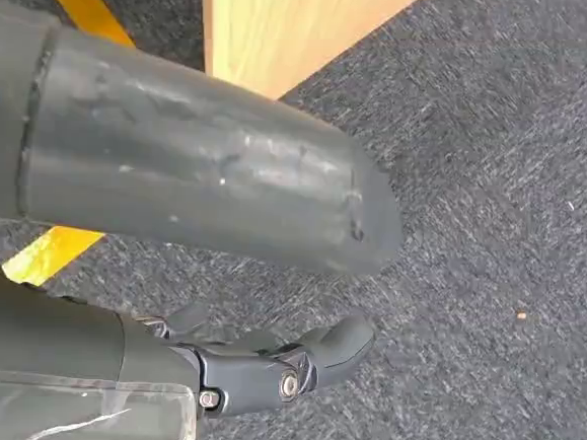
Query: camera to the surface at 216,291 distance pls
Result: 67.5cm
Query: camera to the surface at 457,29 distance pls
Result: 79.8cm
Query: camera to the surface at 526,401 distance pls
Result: 74.8cm
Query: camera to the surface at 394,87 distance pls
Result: 76.5cm
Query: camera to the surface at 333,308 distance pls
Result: 70.9cm
